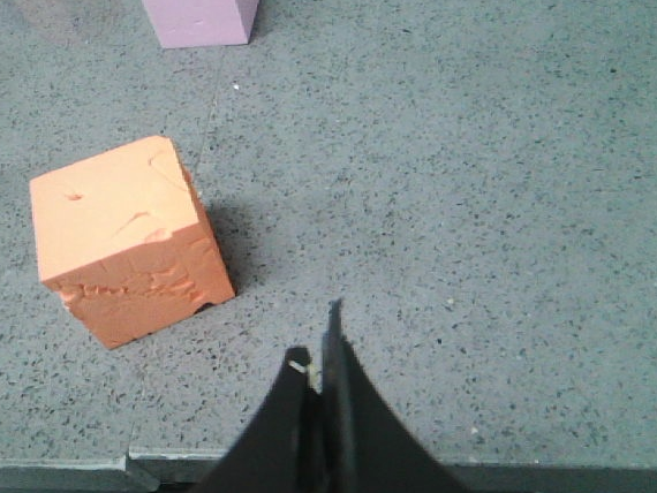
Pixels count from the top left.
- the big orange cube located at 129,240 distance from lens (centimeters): 22.0
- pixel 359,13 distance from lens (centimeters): 39.6
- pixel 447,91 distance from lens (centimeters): 33.8
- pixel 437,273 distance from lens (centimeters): 26.5
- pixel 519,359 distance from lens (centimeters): 23.7
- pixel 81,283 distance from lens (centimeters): 22.1
